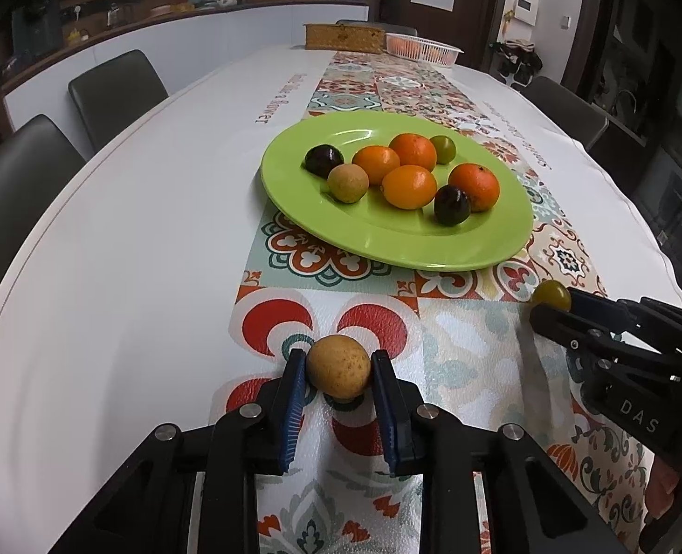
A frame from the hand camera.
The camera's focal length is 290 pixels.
How far back from the lens is point 358,422 in m?
From the viewpoint of this photo, point 358,422 is 0.114 m away.

depth check: point 217,101 beyond point 125,383? Reply YES or NO.
YES

Report the depth value at point 159,160. In m, please.
Measured from the camera, point 159,160 is 0.241 m away.

Point 216,315 — depth in m?
The image puts point 216,315 at a depth of 0.141 m.

Depth to point 269,426, please. In m, please.
In camera coordinates, point 269,426 has a depth of 0.076 m.

What's the range from the camera to point 503,140 in m?
Point 503,140 appears at a camera distance of 0.324 m.

